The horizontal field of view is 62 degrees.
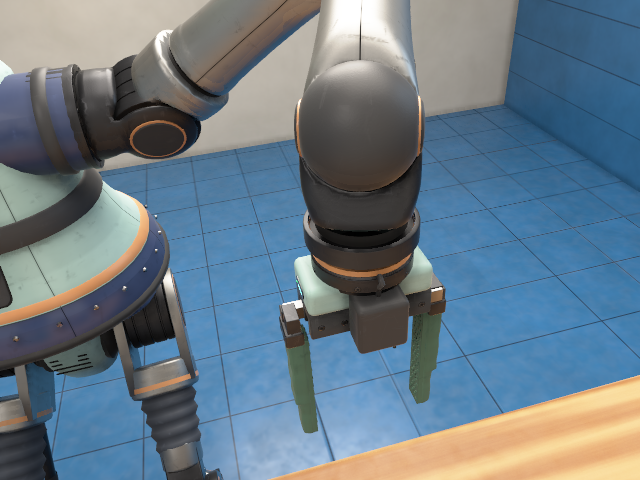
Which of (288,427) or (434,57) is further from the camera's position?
(434,57)

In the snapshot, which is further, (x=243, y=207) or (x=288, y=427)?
(x=243, y=207)

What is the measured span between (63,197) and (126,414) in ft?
3.788

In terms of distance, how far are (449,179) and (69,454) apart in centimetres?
196.9

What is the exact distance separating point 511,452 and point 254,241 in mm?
1798

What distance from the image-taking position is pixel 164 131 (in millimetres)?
586

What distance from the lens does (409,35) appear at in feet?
1.018

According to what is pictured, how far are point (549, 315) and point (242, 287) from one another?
3.628 ft

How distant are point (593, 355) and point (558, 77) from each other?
5.608ft

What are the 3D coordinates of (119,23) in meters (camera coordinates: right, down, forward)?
(-0.963, -1.040, 2.549)

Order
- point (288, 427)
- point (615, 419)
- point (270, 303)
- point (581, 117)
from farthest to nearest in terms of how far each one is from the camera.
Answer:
point (581, 117)
point (270, 303)
point (288, 427)
point (615, 419)

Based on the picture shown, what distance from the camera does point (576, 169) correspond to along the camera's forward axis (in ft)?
8.593

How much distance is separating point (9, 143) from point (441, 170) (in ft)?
7.735

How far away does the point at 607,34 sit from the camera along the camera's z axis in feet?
7.917

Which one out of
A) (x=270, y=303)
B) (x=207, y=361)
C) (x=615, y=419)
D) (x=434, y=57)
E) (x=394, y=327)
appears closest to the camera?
(x=394, y=327)

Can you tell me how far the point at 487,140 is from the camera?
2944 mm

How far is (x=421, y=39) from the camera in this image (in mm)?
2983

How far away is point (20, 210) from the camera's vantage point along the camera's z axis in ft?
1.905

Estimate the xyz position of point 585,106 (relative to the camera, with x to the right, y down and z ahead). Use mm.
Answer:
(1321, -664, 2640)

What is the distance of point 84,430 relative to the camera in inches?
60.87

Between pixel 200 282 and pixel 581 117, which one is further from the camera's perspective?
pixel 581 117

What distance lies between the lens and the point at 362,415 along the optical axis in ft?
5.020

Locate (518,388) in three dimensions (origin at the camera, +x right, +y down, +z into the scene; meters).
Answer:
(0.589, 0.440, 1.574)
